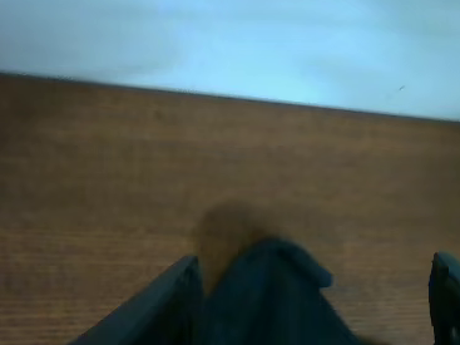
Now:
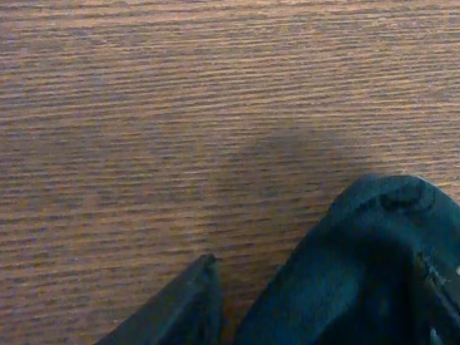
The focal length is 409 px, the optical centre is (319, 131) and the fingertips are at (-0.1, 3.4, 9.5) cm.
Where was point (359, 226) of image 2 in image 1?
[268, 258]
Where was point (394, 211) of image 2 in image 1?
[282, 256]
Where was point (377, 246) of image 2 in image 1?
[273, 272]
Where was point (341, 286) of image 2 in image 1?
[255, 286]
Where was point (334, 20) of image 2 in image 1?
[276, 149]
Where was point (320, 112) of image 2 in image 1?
[260, 199]
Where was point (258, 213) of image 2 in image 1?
[221, 247]
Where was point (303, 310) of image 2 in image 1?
[237, 294]
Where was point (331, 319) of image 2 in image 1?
[251, 301]
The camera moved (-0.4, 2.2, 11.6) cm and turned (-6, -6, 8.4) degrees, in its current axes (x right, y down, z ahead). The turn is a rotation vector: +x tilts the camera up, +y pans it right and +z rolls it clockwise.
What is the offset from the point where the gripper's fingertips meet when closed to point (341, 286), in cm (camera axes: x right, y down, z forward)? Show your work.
In image 1: (255, 286)
Lens distortion: small
Without the rotation = (255, 286) rotated by (6, 6, -8.4) degrees = (319, 242)
Disparity in y = 242 - 286 = -44 px
Pixels from centre = 242 - 131 = 111 px
Depth = (focal length × move down - pixels from centre × move ahead) / disparity = (409 × 2.2 - 111 × 11.6) / (-44) = (899.8 - 1287.6) / (-44) = -387.8 / (-44) = 8.8 cm
Right of the camera = (x - centre x) × depth / focal length = (341 - 319) × 8.8 / 409 = 0.5 cm
Down from the camera = (y - centre y) × depth / focal length = (286 - 131) × 8.8 / 409 = 3.3 cm
From the fingertips = (right, down, depth) - fingertips = (0.5, 3.3, 8.8) - (-0.1, 3.4, 9.5) = (0.6, -0.1, -0.7) cm
Would the fingertips close on that exact spot? yes
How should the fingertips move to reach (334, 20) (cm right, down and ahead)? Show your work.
In image 1: (276, 149)
Lens distortion: small
Without the rotation = (276, 149) rotated by (6, 6, -8.4) degrees = (319, 109)
Disparity in y = 109 - 20 = 89 px
Pixels from centre = 109 - 131 = -22 px
Depth = (focal length × move down - pixels from centre × move ahead) / disparity = (409 × 2.2 - (-22) × 11.6) / 89 = (899.8 - (-255.2)) / 89 = 1155 / 89 = 13.0 cm
Right of the camera = (x - centre x) × depth / focal length = (334 - 319) × 13.0 / 409 = 0.5 cm
Down from the camera = (y - centre y) × depth / focal length = (20 - 131) × 13.0 / 409 = -3.5 cm
From the fingertips = (right, down, depth) - fingertips = (0.5, -3.5, 13.0) - (-0.1, 3.4, 9.5) = (0.6, -6.9, 3.5) cm
Would the fingertips close on that exact spot? no
